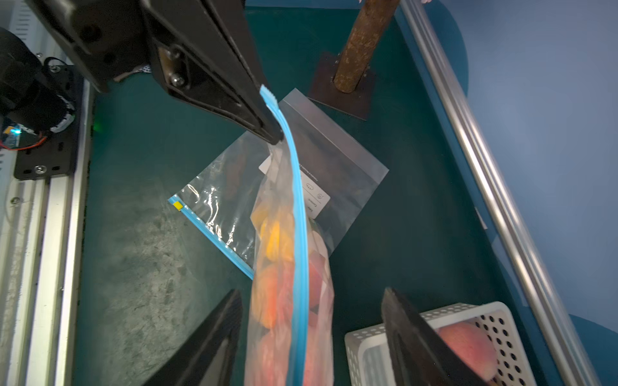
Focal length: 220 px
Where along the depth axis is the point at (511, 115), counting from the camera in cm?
About 41.6 cm from the camera.

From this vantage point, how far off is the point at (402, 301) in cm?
The point at (402, 301) sits about 7.9 cm away.

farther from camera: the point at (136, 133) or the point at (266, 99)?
the point at (136, 133)

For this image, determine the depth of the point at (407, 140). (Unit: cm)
It's about 51.2 cm away.

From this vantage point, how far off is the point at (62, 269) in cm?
About 32.1 cm from the camera.

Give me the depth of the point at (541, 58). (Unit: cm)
Estimated at 36.2 cm.

